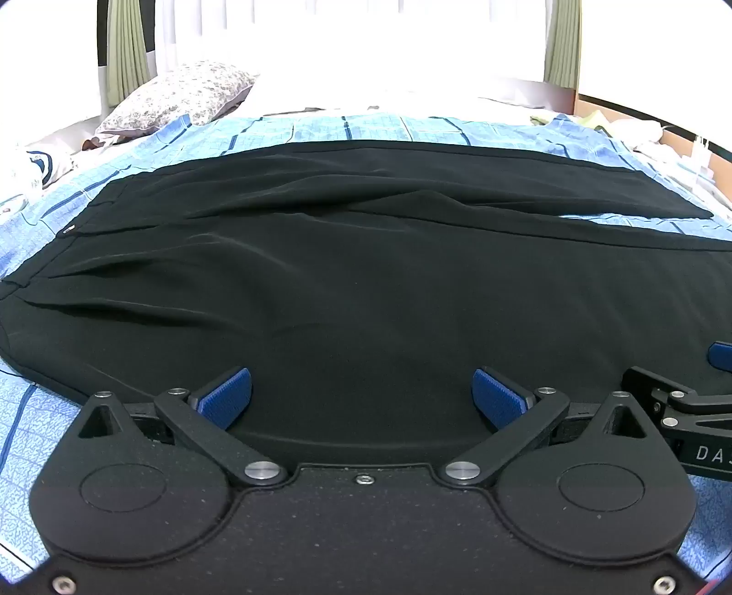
In the real scene, the blue checked bedsheet at column 320, row 127 and the floral pillow at column 178, row 96 are separated by 67 centimetres, point to point.
Measured from the camera, the blue checked bedsheet at column 320, row 127 is 60 centimetres away.
The photo places the spot at pixel column 219, row 20 at a depth of 118 centimetres.
Seen from the camera, the spot at pixel column 473, row 107 lies further off than the spot at pixel column 388, row 141 by about 68 centimetres.
In this image, the depth of the spot at pixel column 77, row 271 is roughly 20 centimetres.
From the viewpoint of this photo, the floral pillow at column 178, row 96 is 87 centimetres away.
The range from the camera to the spot at pixel column 402, row 157 is 40 centimetres.
